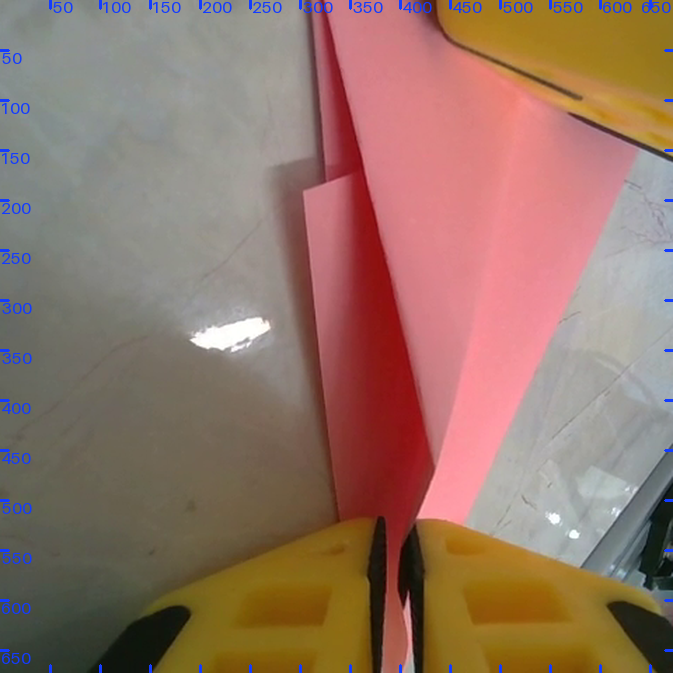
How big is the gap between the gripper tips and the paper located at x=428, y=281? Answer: 4.5 cm
